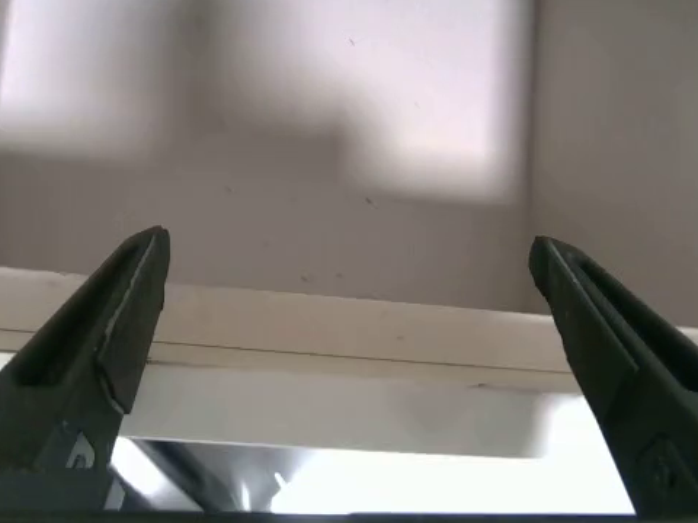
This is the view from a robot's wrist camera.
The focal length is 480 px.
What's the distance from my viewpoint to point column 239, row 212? 281 millimeters
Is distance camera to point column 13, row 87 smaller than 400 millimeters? yep
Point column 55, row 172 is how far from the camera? 264 millimeters
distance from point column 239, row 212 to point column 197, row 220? 25 millimeters
